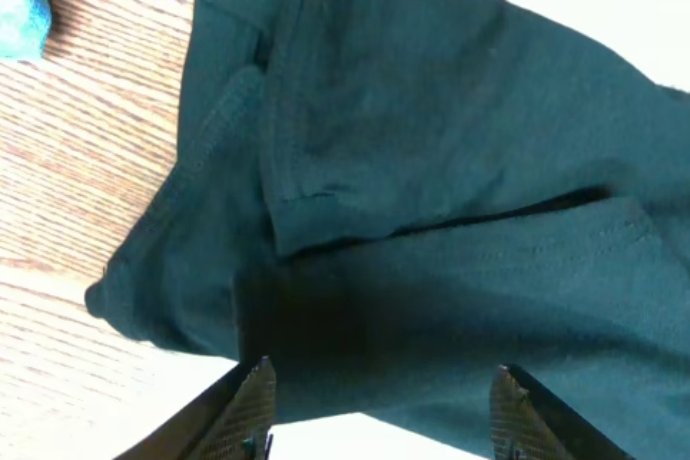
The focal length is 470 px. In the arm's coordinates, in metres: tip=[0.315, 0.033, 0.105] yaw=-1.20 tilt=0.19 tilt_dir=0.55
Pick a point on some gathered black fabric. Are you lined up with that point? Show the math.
Gathered black fabric: pixel (451, 205)
Spot straight below the gripper: (391, 231)
Error right in the picture ≈ 0.024 m
Error up in the picture ≈ 0.012 m
Picture right, in the arm's axes = (cos(yaw), sin(yaw)) = (cos(-1.20), sin(-1.20)) = (0.362, -0.932)
Picture up, in the arm's axes = (-sin(yaw), cos(yaw)) = (0.932, 0.362)
Move = error right × picture right + error up × picture up = 0.024 × (0.362, -0.932) + 0.012 × (0.932, 0.362) = (0.020, -0.018) m
New position = tip + move = (0.315, 0.033) + (0.020, -0.018) = (0.335, 0.015) m
Distance to move = √(0.020² + (-0.018)²) = 0.027 m
Lined up (within 0.02 m)? 0.027 ≥ 0.02, so no
